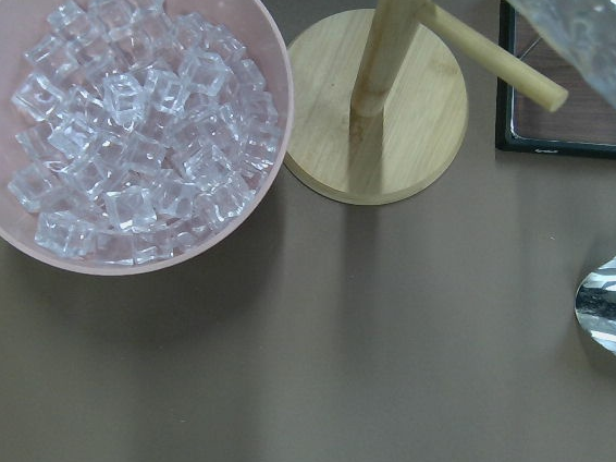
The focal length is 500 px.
Q1. Ignore everything else; how wide is the ice seen at (29, 185)?
A1. 2.5 cm

Q2. What's the length of the vector from the ice seen at (29, 185) to the wooden stand seen at (382, 104)?
A2. 24.2 cm

Q3. How far is the ice seen at (29, 185) from me, looking through this camera?
A3. 31.6 cm

